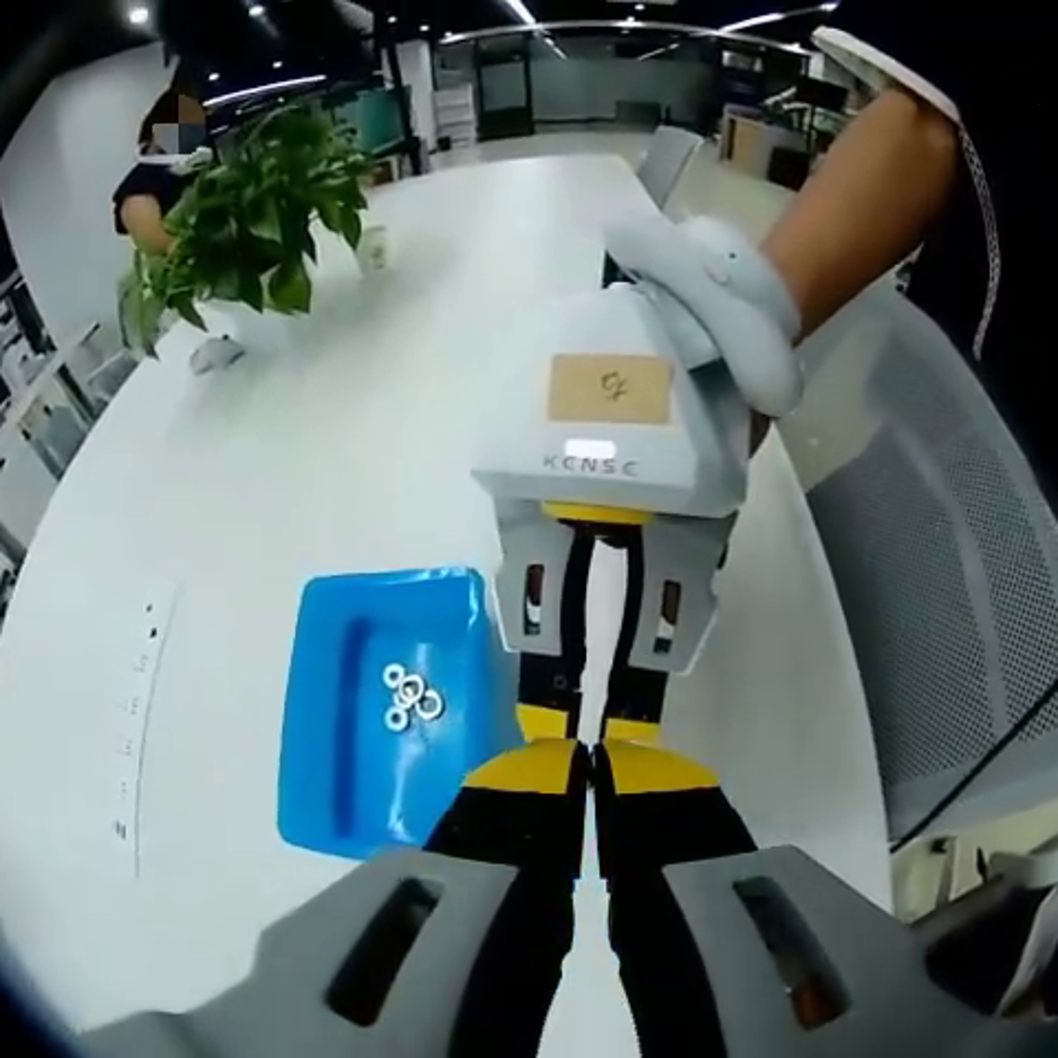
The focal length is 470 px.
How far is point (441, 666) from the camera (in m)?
0.281
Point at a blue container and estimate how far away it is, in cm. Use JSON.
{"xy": [364, 787], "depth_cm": 23.3}
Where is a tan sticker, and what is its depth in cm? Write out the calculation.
Location: (594, 386)
Edge pixels: (549, 387), (668, 390)
Span in the image = √((668 - 549)² + (390 - 387)²) = 119 px
True span ≈ 2.5 cm
Depth = focal length · true span / span in the image = 470 · 2.5 / 119 = 9.9 cm
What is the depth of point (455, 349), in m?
0.484
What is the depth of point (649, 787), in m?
0.080
